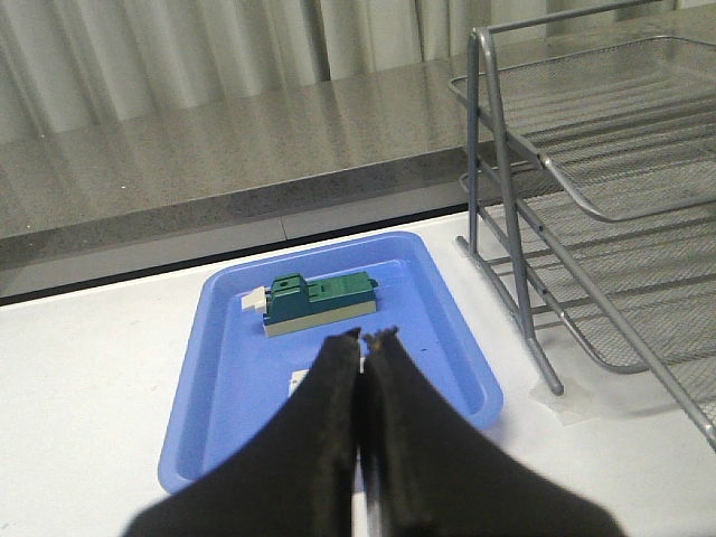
| the blue tray at <224, 380> to the spot at <149, 453> dist | 88 millimeters. |
| the blue tray at <224, 380> observed depth | 520 millimeters. |
| the spot at <382, 377> range from camera | 93 millimeters. |
